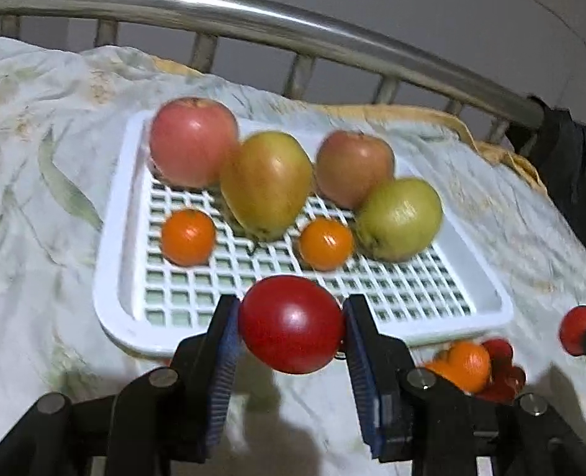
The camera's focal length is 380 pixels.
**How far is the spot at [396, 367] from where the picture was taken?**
8.7 cm

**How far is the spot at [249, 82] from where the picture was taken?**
149.9 cm

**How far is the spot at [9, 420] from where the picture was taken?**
13.4 cm

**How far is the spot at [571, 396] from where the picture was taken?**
26.8 cm

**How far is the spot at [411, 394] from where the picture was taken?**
7.6 cm

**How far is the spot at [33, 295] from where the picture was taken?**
18.9 cm

